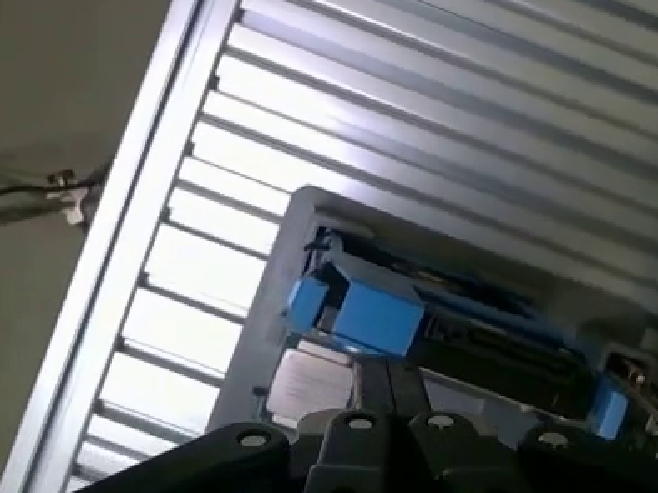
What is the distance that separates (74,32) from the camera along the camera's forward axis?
1107mm

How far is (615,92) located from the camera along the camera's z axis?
0.366 meters

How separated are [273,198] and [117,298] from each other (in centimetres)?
10.6

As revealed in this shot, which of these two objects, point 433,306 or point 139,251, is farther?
point 139,251

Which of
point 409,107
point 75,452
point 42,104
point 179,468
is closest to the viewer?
point 179,468

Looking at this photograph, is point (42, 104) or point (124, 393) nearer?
point (124, 393)

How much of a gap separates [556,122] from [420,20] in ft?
0.318

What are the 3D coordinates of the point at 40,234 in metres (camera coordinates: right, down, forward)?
(-0.504, -0.022, 1.161)

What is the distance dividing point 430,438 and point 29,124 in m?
1.170

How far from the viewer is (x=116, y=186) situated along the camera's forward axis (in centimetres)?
37.2

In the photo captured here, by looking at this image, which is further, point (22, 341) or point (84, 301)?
point (22, 341)

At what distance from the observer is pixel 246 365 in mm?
378

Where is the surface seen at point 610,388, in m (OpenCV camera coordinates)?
(0.094, 0.047, 0.223)

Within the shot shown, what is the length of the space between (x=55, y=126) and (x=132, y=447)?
0.879 meters

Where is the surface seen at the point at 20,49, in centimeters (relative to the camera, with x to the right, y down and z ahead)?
(-52.8, -33.8, 110.9)

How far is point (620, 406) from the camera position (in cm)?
21.9

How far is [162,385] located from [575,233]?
25.3 cm

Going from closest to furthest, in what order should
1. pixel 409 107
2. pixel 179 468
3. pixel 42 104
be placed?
pixel 179 468 → pixel 409 107 → pixel 42 104

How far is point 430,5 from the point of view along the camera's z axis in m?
0.361

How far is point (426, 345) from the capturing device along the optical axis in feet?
0.743

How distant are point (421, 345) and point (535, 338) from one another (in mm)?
48

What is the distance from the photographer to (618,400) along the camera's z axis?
0.220m

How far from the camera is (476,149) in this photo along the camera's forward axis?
0.371 metres
